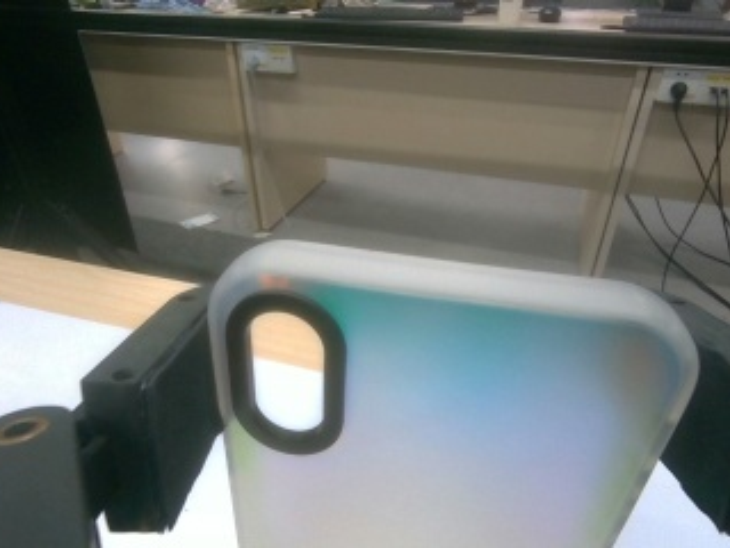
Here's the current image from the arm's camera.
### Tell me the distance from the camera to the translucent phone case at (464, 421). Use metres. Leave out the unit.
0.079

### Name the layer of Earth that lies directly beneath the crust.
The mantle

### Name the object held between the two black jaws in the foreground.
It is a translucent phone case with a black-rimmed camera opening.

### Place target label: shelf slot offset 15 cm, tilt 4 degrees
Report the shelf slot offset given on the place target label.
The shelf slot offset is 15 cm.

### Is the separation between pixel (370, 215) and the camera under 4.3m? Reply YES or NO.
YES

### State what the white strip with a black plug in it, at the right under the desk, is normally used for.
Supplying electricity to devices

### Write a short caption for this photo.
A gripper holds up an iridescent item with an oval cutout in front of a row of desks.

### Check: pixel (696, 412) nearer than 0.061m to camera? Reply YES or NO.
NO

